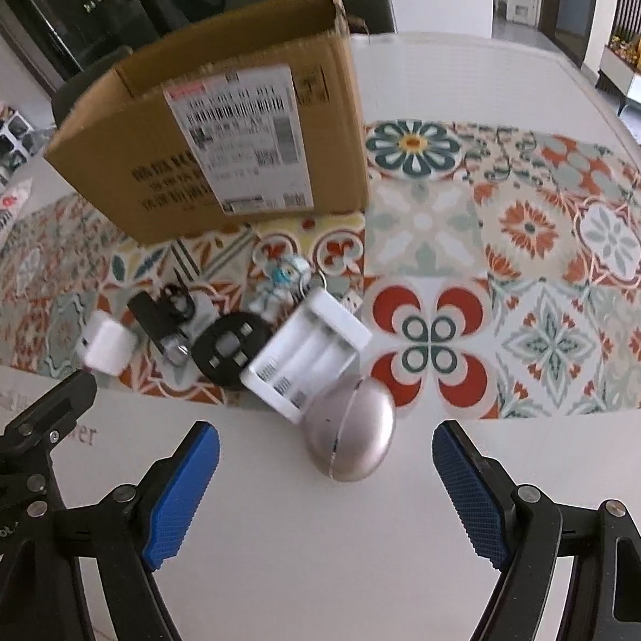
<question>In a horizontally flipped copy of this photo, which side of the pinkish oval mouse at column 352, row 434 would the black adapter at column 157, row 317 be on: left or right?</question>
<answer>right</answer>
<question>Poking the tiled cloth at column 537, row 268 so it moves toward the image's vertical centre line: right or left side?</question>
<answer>right</answer>
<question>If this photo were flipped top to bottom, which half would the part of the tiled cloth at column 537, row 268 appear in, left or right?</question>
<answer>right</answer>
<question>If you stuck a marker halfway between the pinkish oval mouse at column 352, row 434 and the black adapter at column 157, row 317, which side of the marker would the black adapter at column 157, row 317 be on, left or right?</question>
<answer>left</answer>
